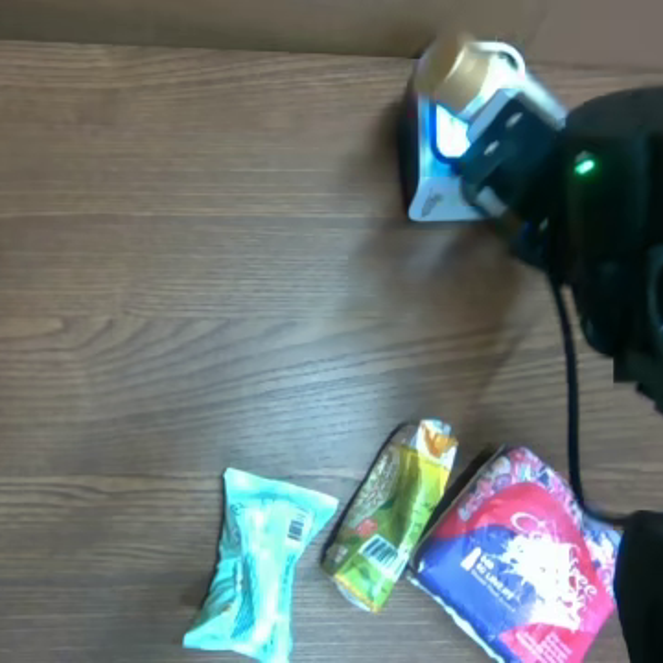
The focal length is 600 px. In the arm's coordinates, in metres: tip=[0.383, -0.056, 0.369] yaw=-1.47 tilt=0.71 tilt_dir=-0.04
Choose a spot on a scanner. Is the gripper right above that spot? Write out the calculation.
Scanner: pixel (439, 157)
Where the gripper would land: (235, 495)
Error right in the image ≈ 0.149 m
Error up in the image ≈ 0.257 m
Image right, in the arm's axes = (cos(yaw), sin(yaw)) = (cos(-1.47), sin(-1.47)) = (0.101, -0.995)
Image up, in the arm's axes = (-sin(yaw), cos(yaw)) = (0.995, 0.101)
Move = error right × image right + error up × image up = 0.149 × (0.101, -0.995) + 0.257 × (0.995, 0.101) = (0.271, -0.122) m
Target = tip + move = (0.383, -0.056) + (0.271, -0.122) = (0.654, -0.178) m
Distance to move = √(0.271² + (-0.122)²) = 0.297 m
Lined up (within 0.02 m)? 0.297 ≥ 0.02, so no
